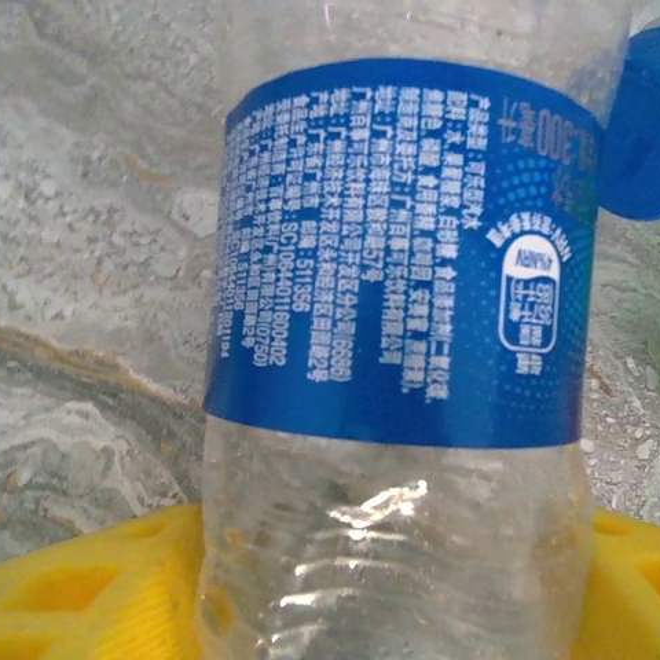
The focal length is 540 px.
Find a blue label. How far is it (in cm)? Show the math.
Position in the image: (409, 202)
Endpoints: (390, 441), (419, 60)
Apparent size = sqrt((419 - 390)^2 + (441 - 60)^2) = 382 px
Physical size ≈ 4.2 cm
Distance = focal length * physical size / apparent size = 540 * 4.2 / 382 = 5.9 cm
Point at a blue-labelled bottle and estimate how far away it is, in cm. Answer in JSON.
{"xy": [396, 501], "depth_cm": 5.7}
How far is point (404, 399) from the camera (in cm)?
5.7
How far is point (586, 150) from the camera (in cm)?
6.6
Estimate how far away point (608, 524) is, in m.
0.08
